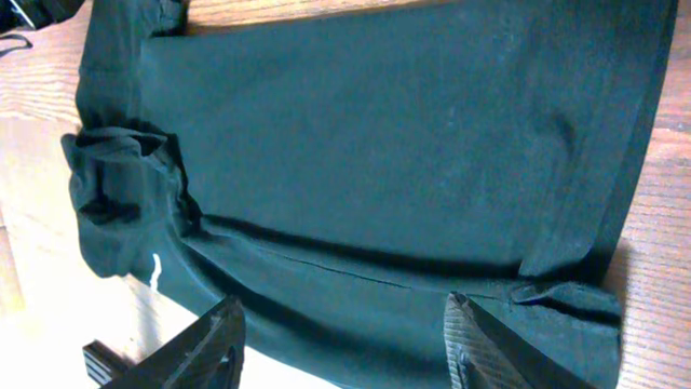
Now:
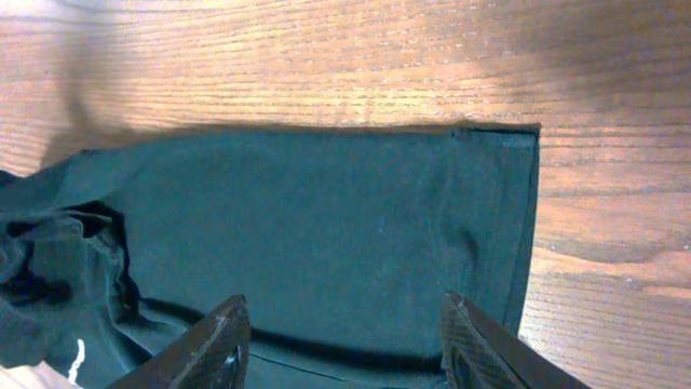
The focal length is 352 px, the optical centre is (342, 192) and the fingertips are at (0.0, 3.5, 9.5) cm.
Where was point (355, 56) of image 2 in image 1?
out of view
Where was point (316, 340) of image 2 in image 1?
[377, 248]
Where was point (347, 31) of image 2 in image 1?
out of view
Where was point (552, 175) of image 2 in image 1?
[688, 28]
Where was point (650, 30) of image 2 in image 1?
out of view
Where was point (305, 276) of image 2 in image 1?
[363, 181]
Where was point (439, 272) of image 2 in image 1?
[522, 168]
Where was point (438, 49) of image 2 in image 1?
out of view
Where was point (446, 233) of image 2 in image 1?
[533, 120]
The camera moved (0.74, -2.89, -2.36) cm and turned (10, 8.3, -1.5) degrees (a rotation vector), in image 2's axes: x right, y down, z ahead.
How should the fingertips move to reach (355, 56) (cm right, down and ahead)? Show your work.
Same point in image 1: out of view, so can't triangulate
Estimated depth ≈ 25.4 cm
Right of the camera = (x − centre x) × depth / focal length = (355 − 342) × 25.4 / 352 = 0.9 cm
Down from the camera = (y − centre y) × depth / focal length = (56 − 192) × 25.4 / 352 = -9.8 cm
Offset = (right, down, depth) − fingertips = (0.9, -9.8, 25.4) − (0.0, 3.5, 9.5) = (0.9, -13.3, 15.9) cm
Is that point where the fingertips would close? no
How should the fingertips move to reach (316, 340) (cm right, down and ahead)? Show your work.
Same point in image 1: (377, 248)
Lens distortion: small, but the point shifts too little to triangulate reliably
Estimated depth ≈ 26.9 cm
Right of the camera = (x − centre x) × depth / focal length = (316 − 342) × 26.9 / 352 = -2.0 cm
Down from the camera = (y − centre y) × depth / focal length = (340 − 192) × 26.9 / 352 = 11.3 cm
Offset = (right, down, depth) − fingertips = (-2.0, 11.3, 26.9) − (0.0, 3.5, 9.5) = (-2.0, 7.8, 17.4) cm
Is that point where the fingertips would close? no
